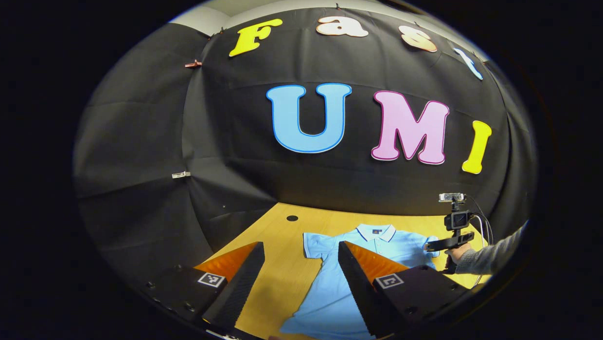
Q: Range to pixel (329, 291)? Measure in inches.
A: 11.1 inches
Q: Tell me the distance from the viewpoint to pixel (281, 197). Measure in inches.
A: 30.8 inches
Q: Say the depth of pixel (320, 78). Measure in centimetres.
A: 52.5 centimetres
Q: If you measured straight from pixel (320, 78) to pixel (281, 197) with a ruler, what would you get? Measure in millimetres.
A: 658 millimetres
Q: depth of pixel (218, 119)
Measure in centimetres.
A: 66.1 centimetres
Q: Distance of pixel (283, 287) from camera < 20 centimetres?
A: no
